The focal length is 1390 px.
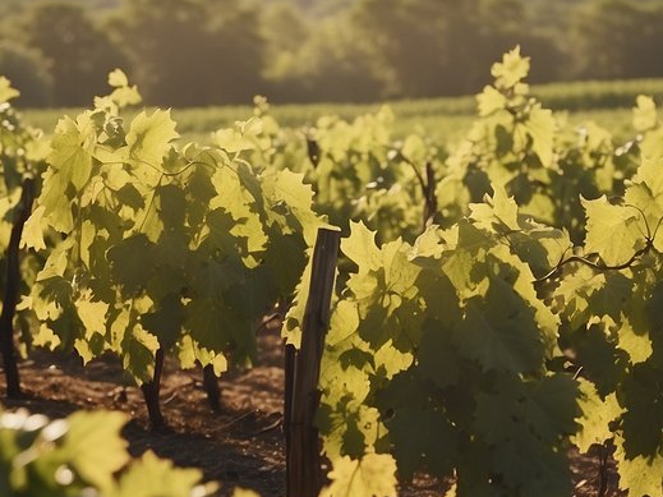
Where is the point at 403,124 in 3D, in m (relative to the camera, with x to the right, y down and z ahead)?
(1.82, -3.14, 35.33)

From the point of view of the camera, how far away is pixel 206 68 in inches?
2849

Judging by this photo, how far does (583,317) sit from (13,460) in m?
2.98

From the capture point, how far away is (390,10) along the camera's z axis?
7440 cm

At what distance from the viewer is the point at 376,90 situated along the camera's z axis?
244 feet

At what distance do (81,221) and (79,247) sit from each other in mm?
120

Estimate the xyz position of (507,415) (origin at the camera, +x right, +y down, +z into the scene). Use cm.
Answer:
(53, 51, 417)

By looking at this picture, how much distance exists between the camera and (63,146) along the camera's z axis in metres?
6.28

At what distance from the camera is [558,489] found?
411cm

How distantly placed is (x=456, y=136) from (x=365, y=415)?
18.4 meters

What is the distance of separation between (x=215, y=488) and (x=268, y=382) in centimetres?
628

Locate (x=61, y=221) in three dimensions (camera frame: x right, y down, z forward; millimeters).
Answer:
(-1241, -122, 6432)

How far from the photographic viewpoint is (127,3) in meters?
74.3

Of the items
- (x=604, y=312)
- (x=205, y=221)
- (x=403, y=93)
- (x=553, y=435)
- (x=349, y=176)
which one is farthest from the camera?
(x=403, y=93)

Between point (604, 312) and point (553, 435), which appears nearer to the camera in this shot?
point (553, 435)

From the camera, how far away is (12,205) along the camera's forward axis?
26.5 ft

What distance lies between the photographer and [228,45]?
2842 inches

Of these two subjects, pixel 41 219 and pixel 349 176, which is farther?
pixel 349 176

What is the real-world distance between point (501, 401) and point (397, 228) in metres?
5.39

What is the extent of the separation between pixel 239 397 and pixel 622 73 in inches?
2785

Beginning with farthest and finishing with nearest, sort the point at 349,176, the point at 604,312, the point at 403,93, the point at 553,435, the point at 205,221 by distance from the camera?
the point at 403,93 > the point at 349,176 > the point at 205,221 > the point at 604,312 > the point at 553,435

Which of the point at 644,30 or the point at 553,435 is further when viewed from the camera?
the point at 644,30

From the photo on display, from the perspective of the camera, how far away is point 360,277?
4.56 metres
